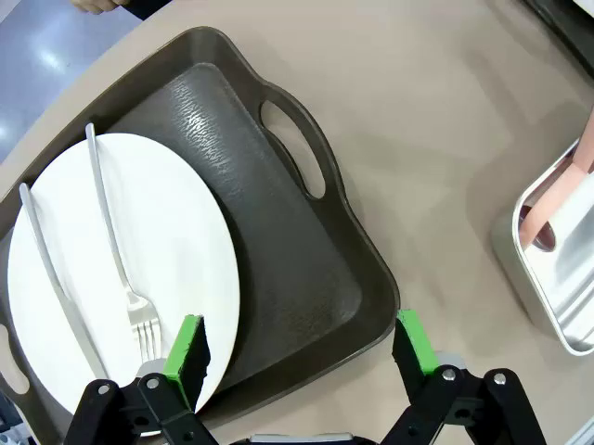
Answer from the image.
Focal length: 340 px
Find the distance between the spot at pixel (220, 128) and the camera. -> Its depth is about 25.6 cm.
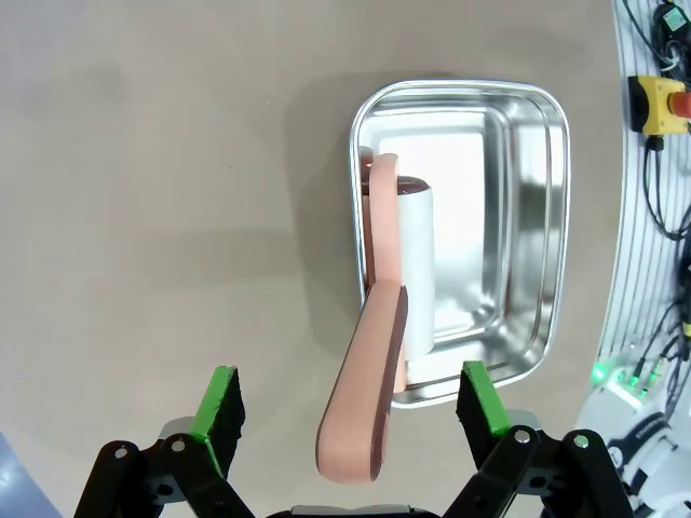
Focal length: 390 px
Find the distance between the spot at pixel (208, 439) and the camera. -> Its depth is about 9.9 cm.
